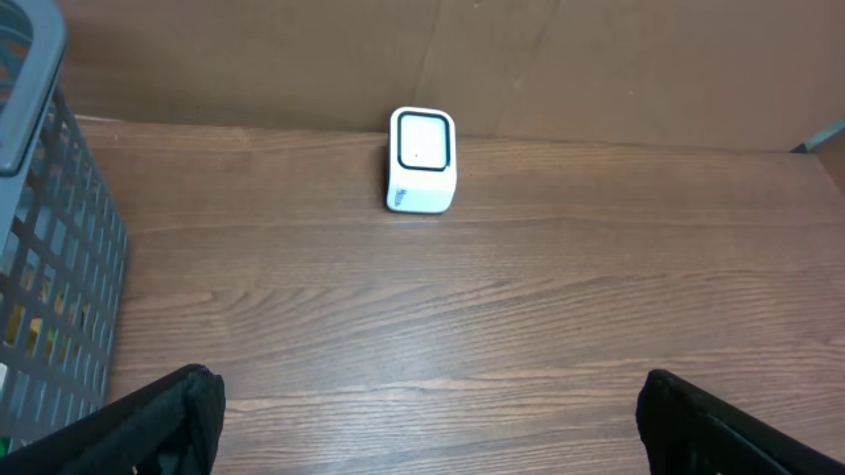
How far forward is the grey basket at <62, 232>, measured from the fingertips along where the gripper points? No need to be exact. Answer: ~210 mm
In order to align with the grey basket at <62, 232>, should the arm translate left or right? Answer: Left
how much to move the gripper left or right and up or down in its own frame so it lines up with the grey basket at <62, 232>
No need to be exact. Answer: 265 mm left, then 61 mm down
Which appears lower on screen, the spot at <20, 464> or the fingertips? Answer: The spot at <20, 464>
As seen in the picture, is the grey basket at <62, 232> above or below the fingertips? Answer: Above
